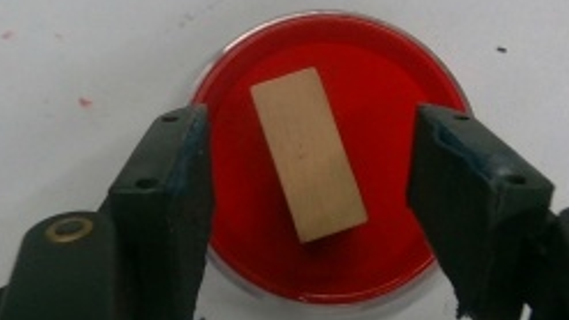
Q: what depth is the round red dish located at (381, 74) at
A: About 13.4 centimetres from the camera.
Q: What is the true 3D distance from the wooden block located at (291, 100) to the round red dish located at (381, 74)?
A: roughly 3.7 centimetres
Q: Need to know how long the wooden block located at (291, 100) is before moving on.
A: Around 3.5 centimetres, longest side.
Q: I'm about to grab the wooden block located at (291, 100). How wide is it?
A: Looks like 1.5 centimetres.
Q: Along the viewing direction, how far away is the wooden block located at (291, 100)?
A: The wooden block located at (291, 100) sits about 10.8 centimetres away.
